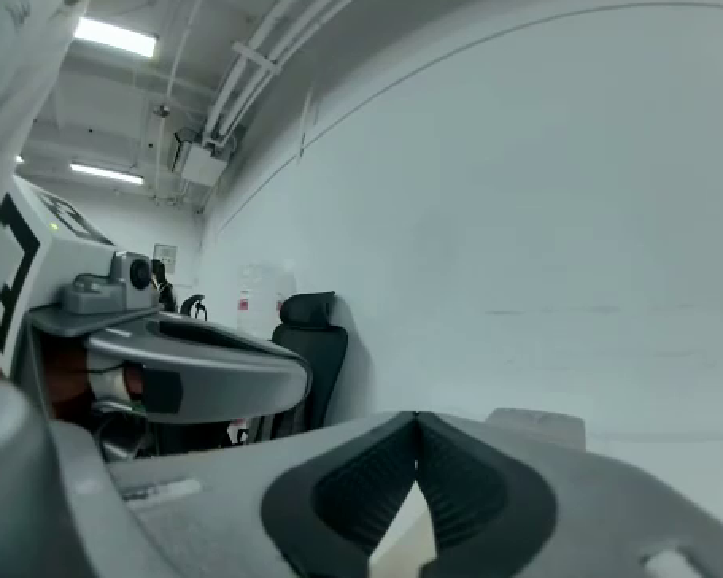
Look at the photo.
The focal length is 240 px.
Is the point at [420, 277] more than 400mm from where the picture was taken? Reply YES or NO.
YES
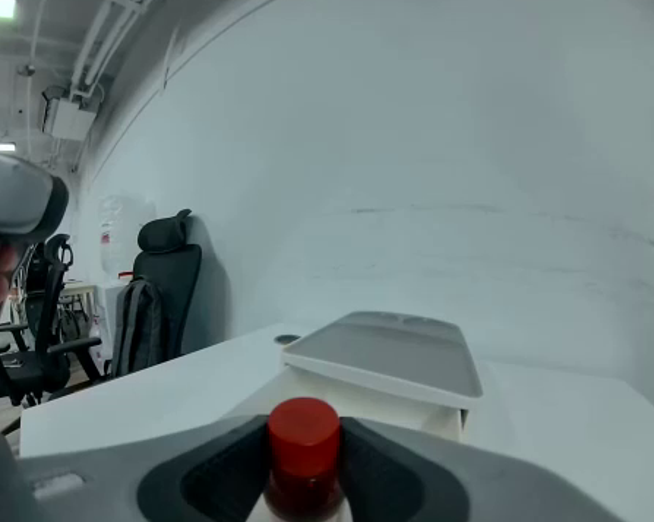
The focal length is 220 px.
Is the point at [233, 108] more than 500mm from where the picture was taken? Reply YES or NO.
YES
